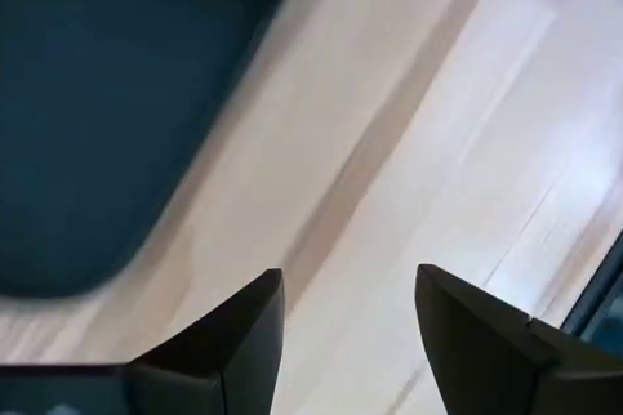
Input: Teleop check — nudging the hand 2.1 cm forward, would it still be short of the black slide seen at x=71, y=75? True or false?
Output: true
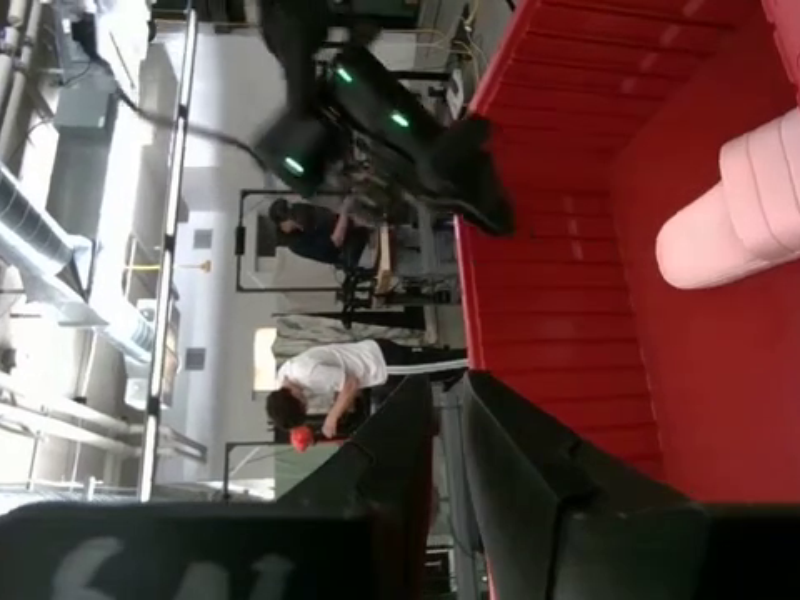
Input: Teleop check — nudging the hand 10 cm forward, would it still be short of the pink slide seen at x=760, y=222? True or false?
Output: true
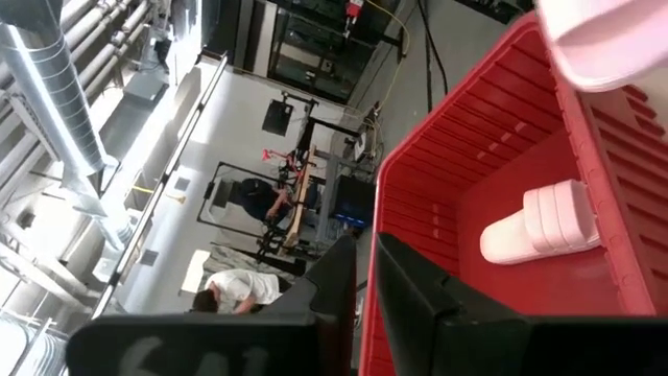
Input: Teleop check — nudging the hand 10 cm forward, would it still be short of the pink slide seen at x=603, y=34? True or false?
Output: true
